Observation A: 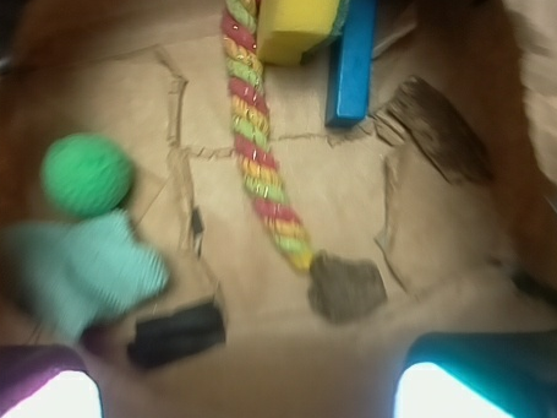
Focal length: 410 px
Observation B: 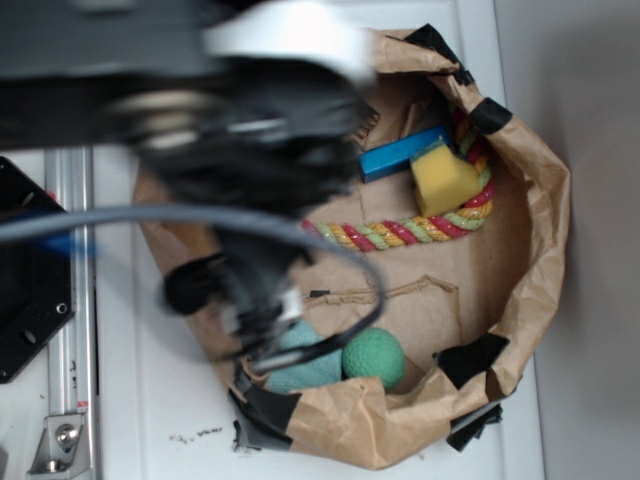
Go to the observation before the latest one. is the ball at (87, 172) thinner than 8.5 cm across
Yes.

